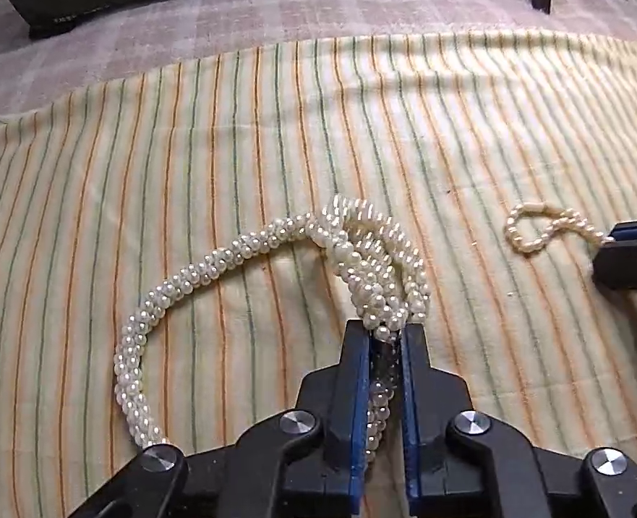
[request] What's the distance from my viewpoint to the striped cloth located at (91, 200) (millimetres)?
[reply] 156
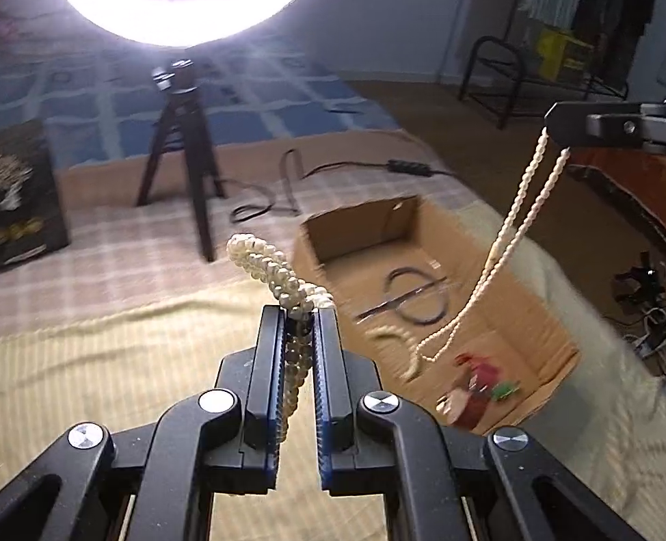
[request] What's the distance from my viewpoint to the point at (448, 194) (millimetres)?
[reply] 603
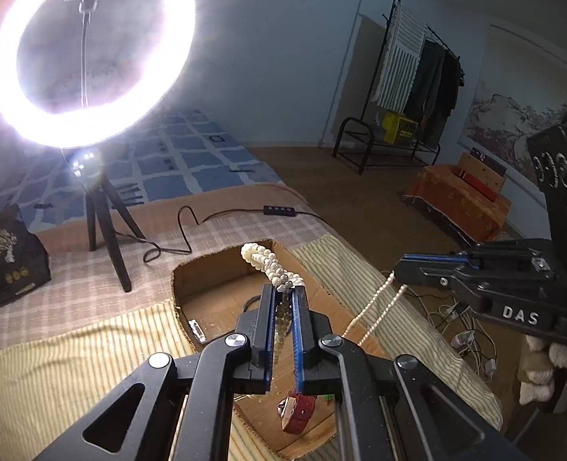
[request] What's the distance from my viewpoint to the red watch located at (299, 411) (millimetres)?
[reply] 181
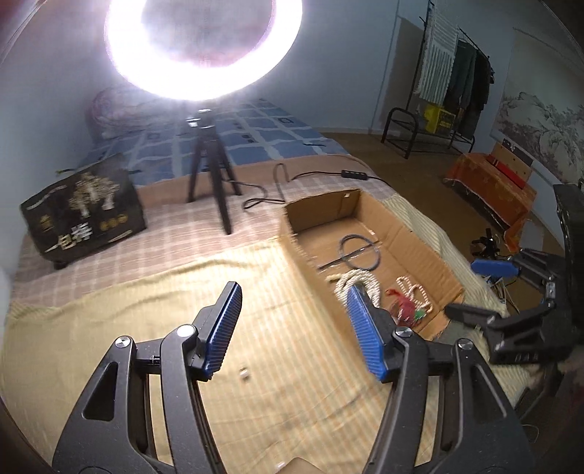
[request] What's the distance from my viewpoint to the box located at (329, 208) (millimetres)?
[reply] 375
